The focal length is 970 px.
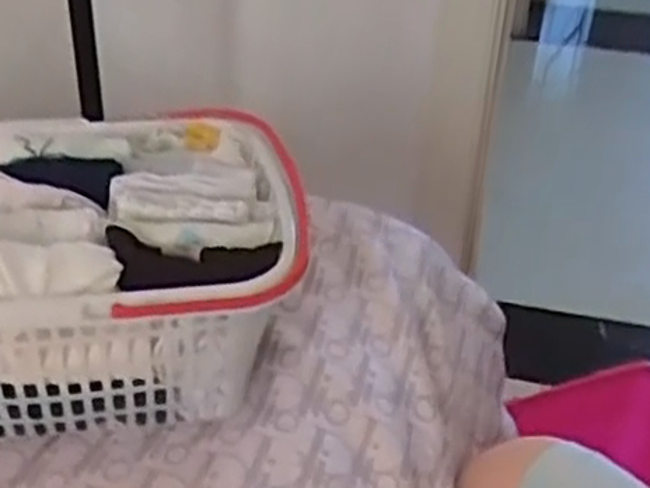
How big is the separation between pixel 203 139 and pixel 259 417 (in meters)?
0.169

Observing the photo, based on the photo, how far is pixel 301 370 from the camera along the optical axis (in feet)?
1.896

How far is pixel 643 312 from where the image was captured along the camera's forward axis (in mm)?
2621

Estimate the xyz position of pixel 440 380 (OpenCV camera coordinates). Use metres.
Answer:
(0.076, 0.091, 0.647)

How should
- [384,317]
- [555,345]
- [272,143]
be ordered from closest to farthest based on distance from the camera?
1. [272,143]
2. [384,317]
3. [555,345]

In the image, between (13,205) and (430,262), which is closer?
(13,205)

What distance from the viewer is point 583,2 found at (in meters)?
2.418

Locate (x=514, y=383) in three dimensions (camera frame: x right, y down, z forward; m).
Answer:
(0.244, 0.180, 1.262)

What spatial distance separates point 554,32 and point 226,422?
1.965m

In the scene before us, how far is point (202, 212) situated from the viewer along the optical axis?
1.742 ft

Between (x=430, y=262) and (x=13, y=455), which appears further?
(x=430, y=262)

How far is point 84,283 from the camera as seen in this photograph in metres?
0.478

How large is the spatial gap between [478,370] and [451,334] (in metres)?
0.041

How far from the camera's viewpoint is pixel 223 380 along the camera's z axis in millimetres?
527

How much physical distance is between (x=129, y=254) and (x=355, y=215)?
0.764ft

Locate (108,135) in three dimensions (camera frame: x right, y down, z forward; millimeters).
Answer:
(-130, -65, 577)

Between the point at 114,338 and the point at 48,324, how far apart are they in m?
0.035

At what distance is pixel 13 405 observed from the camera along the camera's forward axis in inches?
19.63

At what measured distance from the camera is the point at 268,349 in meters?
0.581

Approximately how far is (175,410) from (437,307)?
0.716 feet

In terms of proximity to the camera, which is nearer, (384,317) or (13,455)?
(13,455)

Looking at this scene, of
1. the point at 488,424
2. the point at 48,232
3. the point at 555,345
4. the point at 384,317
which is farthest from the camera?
the point at 555,345

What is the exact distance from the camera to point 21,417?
1.657 feet
